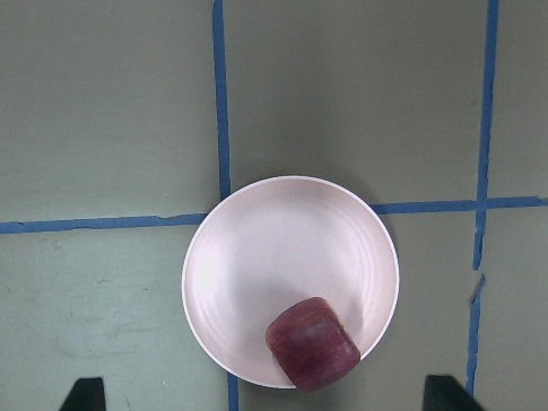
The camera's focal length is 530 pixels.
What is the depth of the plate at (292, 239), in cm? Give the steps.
True size ≈ 19.5 cm
Opposite edges: (188, 319), (390, 237)
Size in pixels = √((390 − 188)² + (319 − 237)²) = 218 px
Distance from the camera = focal length × true size ÷ size in pixels = 530 × 19.5 ÷ 218 = 47.4 cm
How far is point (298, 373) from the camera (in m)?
0.437
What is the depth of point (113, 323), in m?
0.503
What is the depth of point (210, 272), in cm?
49.0
